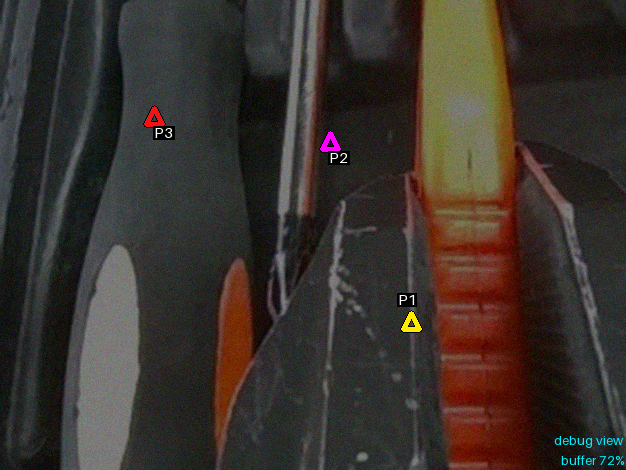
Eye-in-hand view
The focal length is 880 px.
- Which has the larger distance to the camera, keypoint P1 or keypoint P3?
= keypoint P3
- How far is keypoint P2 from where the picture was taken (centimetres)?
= 12.9
